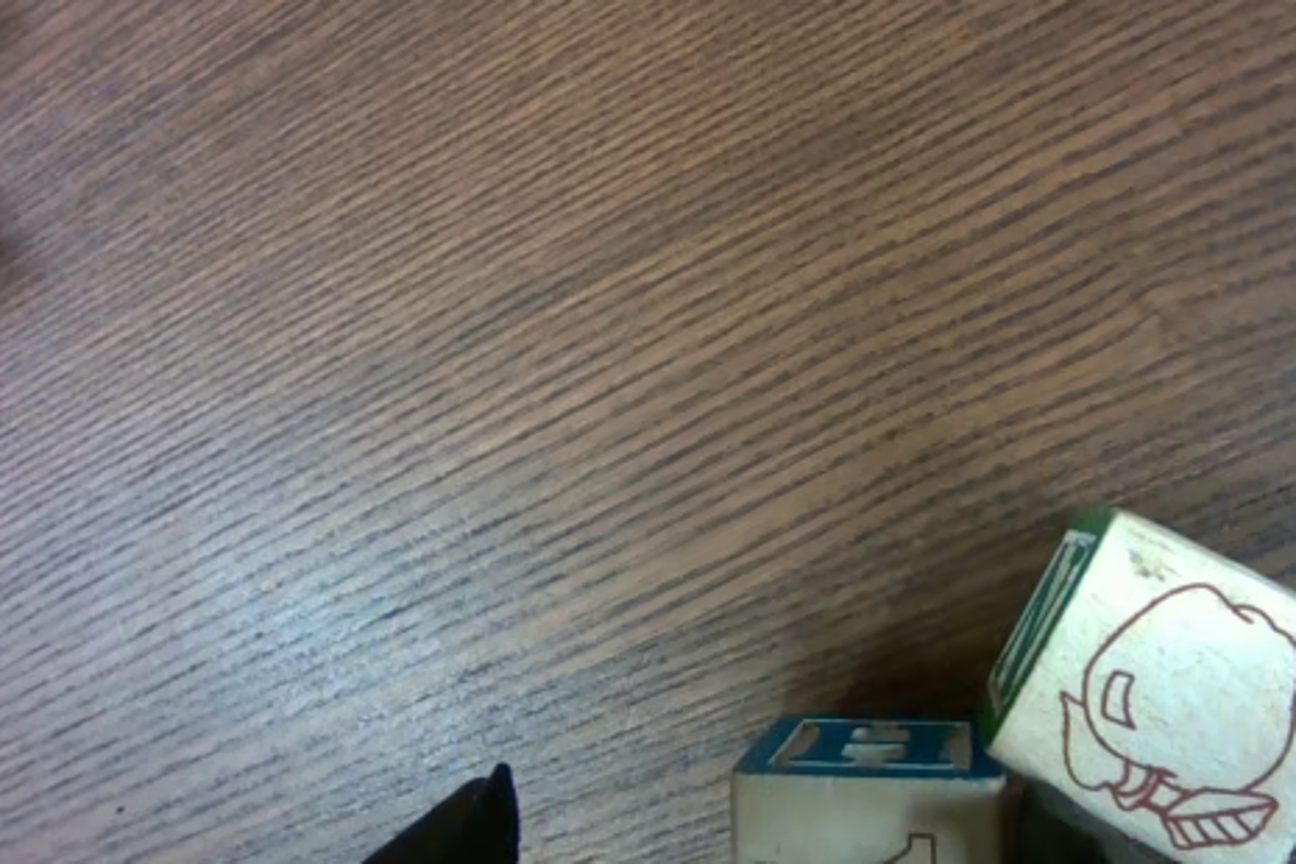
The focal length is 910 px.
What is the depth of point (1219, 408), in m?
0.117
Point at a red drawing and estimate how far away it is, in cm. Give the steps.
Location: (1177, 737)
Edges: (1132, 809), (1258, 612)
Apparent span = sqrt((1258 - 1132)**2 + (809 - 612)**2) = 234 px
Real span ~ 2.3 cm
Distance from the camera = focal length * real span / apparent span = 910 * 2.3 / 234 = 8.9 cm
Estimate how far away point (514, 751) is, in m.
0.136
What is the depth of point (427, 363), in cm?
13.9
